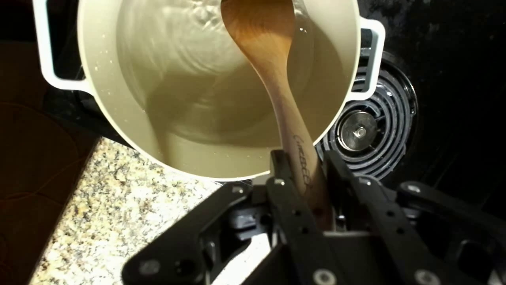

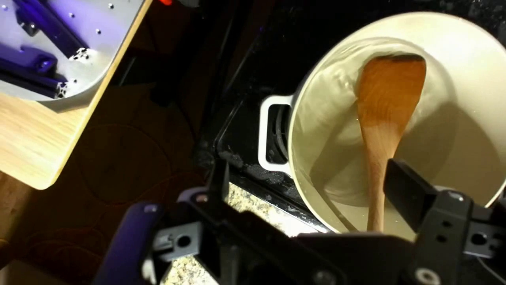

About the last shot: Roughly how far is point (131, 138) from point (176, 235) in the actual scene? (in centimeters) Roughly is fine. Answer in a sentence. They're about 134 centimetres apart.
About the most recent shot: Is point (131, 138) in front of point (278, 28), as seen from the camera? no
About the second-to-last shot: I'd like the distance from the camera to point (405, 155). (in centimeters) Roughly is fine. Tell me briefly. Looks like 47 centimetres.
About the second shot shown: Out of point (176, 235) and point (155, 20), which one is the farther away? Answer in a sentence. Point (155, 20), it's more distant.
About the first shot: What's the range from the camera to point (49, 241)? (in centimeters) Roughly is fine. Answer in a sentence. The camera is 44 centimetres from point (49, 241).
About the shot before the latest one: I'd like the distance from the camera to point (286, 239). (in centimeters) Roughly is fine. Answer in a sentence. Point (286, 239) sits about 9 centimetres away.
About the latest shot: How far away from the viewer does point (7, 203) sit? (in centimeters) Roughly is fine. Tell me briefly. Close to 140 centimetres.
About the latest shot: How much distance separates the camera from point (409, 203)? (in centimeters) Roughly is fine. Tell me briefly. 14 centimetres or so.
